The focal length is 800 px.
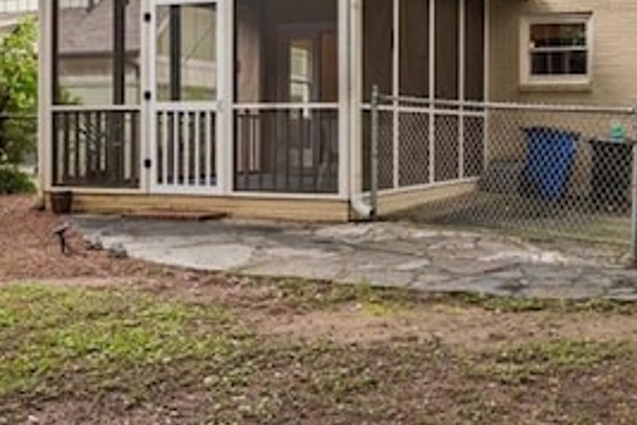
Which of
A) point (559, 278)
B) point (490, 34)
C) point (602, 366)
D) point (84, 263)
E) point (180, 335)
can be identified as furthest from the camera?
point (490, 34)

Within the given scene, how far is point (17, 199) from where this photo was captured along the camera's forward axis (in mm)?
11344

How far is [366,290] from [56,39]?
578 cm

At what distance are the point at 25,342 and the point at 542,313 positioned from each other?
258cm

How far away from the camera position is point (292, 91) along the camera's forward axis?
9.36 metres

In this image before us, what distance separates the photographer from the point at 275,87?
930cm

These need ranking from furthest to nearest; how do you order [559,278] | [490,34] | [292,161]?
[490,34] → [292,161] → [559,278]

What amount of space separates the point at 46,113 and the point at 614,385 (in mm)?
7542

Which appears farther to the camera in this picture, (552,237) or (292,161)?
(292,161)

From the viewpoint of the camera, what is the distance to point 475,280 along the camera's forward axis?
5.21m

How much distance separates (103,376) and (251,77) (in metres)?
5.67

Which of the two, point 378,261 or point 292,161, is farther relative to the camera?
point 292,161

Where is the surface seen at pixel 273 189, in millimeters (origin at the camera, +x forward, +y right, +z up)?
(8233, -408, 242)

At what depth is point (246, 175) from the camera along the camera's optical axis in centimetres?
839

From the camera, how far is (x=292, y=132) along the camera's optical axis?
8136 mm

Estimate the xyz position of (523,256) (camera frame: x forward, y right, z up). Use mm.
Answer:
(5989, 1553, -341)

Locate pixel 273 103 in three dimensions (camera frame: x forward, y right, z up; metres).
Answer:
(8.57, -0.44, 1.14)

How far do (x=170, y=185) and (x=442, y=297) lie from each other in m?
4.53

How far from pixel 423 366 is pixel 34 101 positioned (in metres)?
10.1

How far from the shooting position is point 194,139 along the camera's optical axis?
859 centimetres

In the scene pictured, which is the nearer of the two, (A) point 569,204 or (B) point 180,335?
(B) point 180,335

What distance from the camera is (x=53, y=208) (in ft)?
30.6

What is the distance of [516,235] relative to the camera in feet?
22.9
